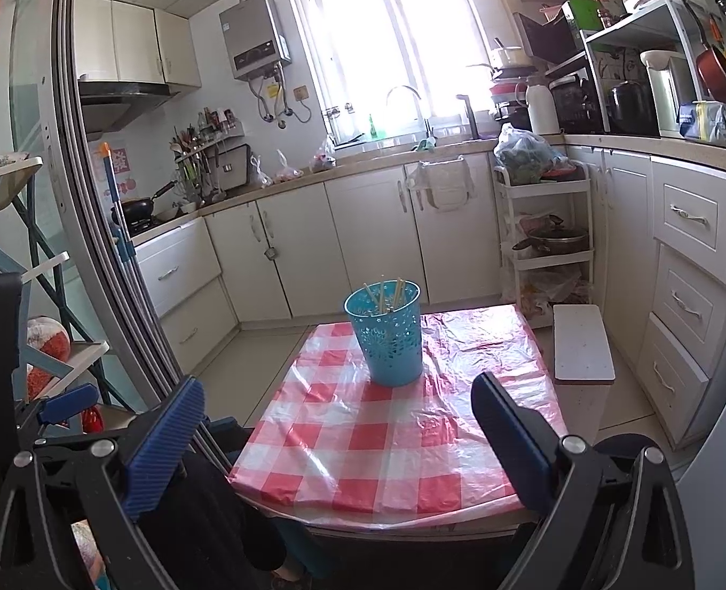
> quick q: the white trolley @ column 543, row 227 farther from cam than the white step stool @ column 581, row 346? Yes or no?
yes
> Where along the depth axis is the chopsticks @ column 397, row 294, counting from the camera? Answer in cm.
Somewhere near 61.0 centimetres.
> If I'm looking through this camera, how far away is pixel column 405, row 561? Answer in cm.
I'd estimate 58.2 centimetres.
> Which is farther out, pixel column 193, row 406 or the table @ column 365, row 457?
Probably the table @ column 365, row 457.
